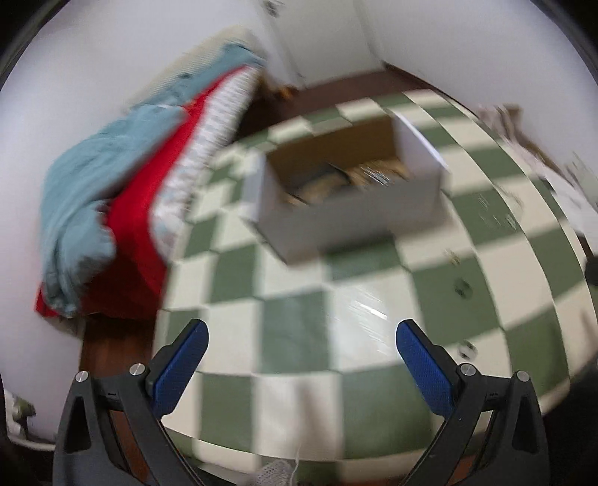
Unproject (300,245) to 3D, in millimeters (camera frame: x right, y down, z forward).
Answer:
(0, -7, 218)

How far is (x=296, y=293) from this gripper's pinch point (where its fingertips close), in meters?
0.082

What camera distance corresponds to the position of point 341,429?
134 millimetres

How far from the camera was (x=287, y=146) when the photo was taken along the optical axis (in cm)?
24.5

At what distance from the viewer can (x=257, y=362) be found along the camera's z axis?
0.615 feet

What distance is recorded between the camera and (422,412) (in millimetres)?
120

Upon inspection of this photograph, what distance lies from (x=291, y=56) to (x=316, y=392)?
2.285m

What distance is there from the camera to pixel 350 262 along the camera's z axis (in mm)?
210

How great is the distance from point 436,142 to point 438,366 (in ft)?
1.003

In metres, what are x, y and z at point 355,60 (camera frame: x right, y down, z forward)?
(0.510, -1.783, 1.516)

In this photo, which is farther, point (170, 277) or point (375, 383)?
point (170, 277)

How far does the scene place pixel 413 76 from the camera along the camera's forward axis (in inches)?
46.35

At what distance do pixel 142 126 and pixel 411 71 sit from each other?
176.3 centimetres

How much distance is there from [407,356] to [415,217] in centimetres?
13.9

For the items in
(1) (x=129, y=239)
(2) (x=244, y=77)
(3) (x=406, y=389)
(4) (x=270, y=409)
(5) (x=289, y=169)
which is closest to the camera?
(3) (x=406, y=389)

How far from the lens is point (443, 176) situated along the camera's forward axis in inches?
5.89

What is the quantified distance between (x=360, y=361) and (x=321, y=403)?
4.6cm

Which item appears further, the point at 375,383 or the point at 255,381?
the point at 255,381

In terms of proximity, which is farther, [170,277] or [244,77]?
[244,77]

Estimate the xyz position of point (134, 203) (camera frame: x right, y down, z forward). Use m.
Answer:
(-0.365, -0.111, 0.399)

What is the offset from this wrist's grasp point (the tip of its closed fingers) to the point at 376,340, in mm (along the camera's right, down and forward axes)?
(60, 33, 34)

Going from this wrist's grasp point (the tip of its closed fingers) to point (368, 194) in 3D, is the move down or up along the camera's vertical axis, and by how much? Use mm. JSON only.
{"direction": "up", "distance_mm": 80}

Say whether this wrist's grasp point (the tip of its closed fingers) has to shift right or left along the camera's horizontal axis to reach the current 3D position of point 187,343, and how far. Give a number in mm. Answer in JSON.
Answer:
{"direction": "left", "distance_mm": 48}

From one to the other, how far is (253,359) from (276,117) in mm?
1756

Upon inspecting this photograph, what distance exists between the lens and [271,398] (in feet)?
0.541

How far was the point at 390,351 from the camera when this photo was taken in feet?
0.511

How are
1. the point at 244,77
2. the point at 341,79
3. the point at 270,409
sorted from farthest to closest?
the point at 341,79
the point at 244,77
the point at 270,409
